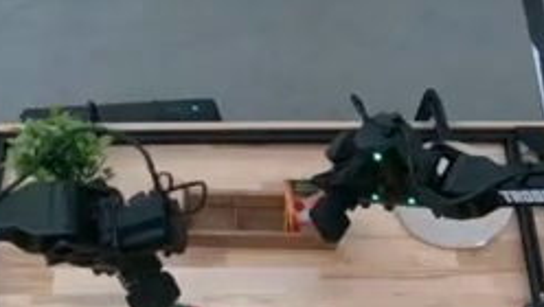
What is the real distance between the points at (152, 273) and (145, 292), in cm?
2.8
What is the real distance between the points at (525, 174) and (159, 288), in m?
0.45
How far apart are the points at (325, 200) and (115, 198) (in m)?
0.31
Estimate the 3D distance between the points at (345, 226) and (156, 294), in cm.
27.9
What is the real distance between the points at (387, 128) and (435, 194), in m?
0.10
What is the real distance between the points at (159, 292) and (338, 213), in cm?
26.9
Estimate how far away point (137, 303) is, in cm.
86.5
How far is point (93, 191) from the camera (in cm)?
75.3
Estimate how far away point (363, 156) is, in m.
0.94
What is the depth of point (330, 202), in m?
0.94
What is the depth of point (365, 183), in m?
0.94
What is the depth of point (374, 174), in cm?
92.9
